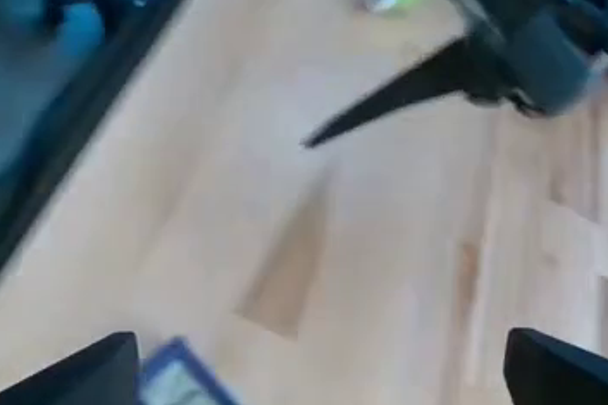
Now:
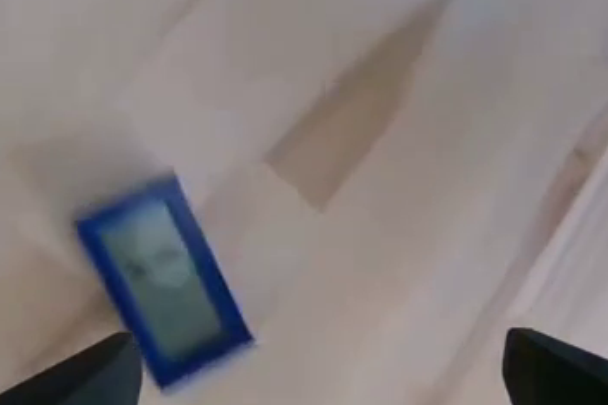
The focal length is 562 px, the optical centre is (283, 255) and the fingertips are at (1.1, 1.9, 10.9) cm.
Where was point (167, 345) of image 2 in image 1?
out of view
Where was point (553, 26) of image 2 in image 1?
[408, 171]
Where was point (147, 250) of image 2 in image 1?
[173, 394]
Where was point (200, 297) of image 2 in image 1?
out of view
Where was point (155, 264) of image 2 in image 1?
[182, 402]
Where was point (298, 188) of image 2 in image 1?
[269, 327]
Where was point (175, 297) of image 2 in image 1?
out of view
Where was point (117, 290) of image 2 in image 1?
out of view
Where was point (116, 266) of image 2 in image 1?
out of view
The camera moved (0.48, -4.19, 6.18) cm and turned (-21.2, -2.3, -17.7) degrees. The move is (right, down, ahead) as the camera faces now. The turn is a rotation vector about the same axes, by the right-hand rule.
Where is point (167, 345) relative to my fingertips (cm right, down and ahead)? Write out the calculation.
Same point in image 1: out of view, so can't triangulate
Depth ≈ 17.4 cm
Right of the camera = (x - centre x) × depth / focal length = (167 - 283) × 17.4 / 562 = -3.6 cm
Down from the camera = (y - centre y) × depth / focal length = (345 - 255) × 17.4 / 562 = 2.8 cm
Offset = (right, down, depth) - fingertips = (-3.6, 2.8, 17.4) - (1.1, 1.9, 10.9) = (-4.7, 0.9, 6.5) cm
Between the fingers? no
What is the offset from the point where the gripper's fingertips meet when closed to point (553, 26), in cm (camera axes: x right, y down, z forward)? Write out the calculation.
Same point in image 1: (408, 171)
Lens distortion: small
With the camera's turn undone = (408, 171) rotated by (21.2, 2.3, 17.7) degrees = (506, -9)
Shift in x = 506 - 553 = -47 px
Pixels from centre = 506 - 283 = 223 px
Depth = (focal length × move right - pixels from centre × move ahead) / shift = (562 × 0.48 - 223 × 6.18) / (-47) = (269.76 - 1378.14) / (-47) = -1108.38 / (-47) = 23.6 cm
Right of the camera ≈ 11.5 cm
Down from the camera ≈ -9.7 cm
Offset = (right, down, depth) - fingertips = (11.5, -9.7, 23.6) - (1.1, 1.9, 10.9) = (10.4, -11.6, 12.7) cm
Between the fingers? no
